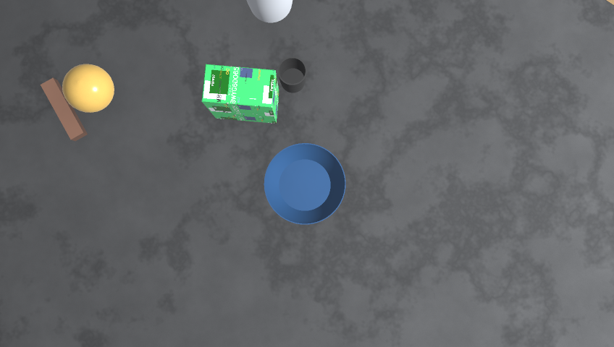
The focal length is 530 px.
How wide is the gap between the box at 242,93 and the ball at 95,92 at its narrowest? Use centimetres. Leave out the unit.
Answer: 12.0
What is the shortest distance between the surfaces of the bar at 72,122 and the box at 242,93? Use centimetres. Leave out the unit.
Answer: 15.8
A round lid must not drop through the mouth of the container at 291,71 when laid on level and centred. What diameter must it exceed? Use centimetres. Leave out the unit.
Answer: 3.1
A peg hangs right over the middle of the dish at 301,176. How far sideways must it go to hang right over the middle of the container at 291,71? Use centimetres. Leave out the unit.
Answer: 13.1
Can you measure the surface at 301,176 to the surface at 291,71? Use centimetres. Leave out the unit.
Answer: 13.0
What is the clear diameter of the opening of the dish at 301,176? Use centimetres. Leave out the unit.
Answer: 9.3
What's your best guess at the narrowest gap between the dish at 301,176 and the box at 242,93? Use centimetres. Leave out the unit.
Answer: 3.6
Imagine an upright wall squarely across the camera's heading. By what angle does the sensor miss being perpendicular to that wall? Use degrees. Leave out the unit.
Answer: 5
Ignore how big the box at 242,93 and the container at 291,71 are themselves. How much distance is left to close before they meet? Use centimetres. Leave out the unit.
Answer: 0.5
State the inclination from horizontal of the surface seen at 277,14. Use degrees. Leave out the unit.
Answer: 87
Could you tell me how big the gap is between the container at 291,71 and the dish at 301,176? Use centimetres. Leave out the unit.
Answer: 6.6
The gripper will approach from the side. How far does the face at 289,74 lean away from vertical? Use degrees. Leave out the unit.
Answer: 90
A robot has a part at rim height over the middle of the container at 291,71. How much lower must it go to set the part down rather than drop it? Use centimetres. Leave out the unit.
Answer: 3.8
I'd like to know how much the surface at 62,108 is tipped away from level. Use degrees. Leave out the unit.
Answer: 0
